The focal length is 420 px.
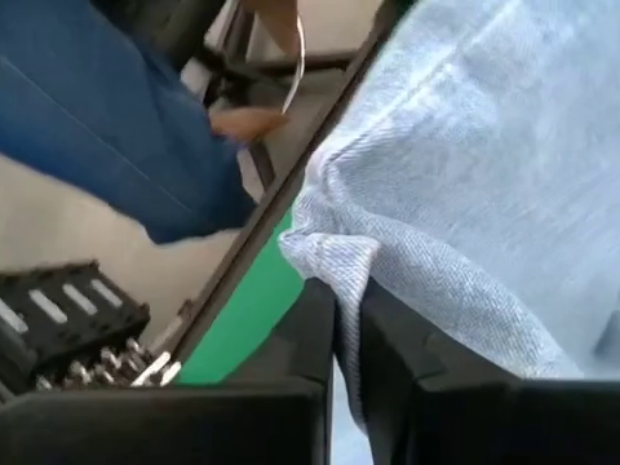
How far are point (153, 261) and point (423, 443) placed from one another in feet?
4.353

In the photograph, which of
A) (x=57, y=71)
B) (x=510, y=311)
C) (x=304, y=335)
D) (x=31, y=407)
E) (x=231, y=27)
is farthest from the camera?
(x=231, y=27)

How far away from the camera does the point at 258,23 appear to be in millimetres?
1079

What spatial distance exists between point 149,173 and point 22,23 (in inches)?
8.06

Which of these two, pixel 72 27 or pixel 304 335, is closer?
pixel 304 335

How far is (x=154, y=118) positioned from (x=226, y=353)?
344 millimetres

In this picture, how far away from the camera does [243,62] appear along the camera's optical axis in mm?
1028

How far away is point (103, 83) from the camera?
0.485 metres

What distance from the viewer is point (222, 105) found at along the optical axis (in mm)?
1073

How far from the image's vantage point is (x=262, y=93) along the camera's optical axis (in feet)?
3.516

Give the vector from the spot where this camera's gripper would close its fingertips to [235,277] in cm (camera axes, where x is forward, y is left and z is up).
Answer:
(19.2, 6.1, -1.3)

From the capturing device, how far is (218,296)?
1.004 feet

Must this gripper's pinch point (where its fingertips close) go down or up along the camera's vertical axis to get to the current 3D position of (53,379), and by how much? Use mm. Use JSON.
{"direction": "down", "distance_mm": 115}

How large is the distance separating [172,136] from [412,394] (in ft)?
1.733

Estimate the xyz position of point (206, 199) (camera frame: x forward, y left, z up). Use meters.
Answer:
(0.563, 0.141, 0.044)

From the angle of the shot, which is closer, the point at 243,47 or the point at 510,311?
the point at 510,311

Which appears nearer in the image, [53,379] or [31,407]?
[31,407]

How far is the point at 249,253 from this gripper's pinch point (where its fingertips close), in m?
0.196

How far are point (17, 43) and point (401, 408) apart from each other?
552 mm

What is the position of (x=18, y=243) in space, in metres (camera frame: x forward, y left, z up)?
(1.429, 1.025, -0.039)

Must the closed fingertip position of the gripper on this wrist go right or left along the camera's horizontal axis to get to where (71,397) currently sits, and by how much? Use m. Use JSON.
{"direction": "left", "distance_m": 0.026}

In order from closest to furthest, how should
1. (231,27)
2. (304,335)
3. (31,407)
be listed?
(31,407) < (304,335) < (231,27)

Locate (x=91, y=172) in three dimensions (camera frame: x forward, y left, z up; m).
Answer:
(0.486, 0.260, 0.071)

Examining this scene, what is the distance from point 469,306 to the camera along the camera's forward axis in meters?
0.108

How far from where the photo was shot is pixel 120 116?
495 mm

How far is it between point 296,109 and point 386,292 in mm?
1014

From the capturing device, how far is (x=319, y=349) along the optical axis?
6.9 centimetres
